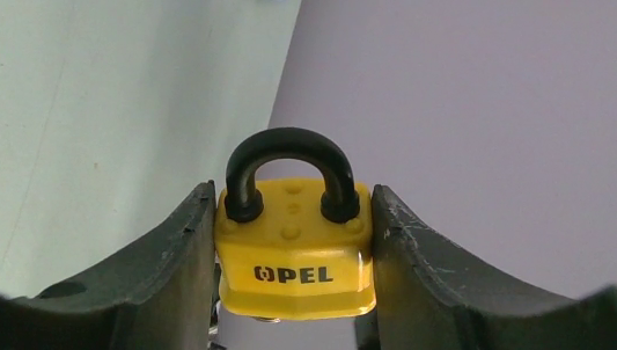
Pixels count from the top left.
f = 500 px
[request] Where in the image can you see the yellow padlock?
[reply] [295, 259]
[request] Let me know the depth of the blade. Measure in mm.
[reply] I can't tell, because I don't see any blade.
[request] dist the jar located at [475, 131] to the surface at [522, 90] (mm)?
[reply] This photo doesn't show any jar.
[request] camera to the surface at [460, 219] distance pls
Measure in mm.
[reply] 749 mm
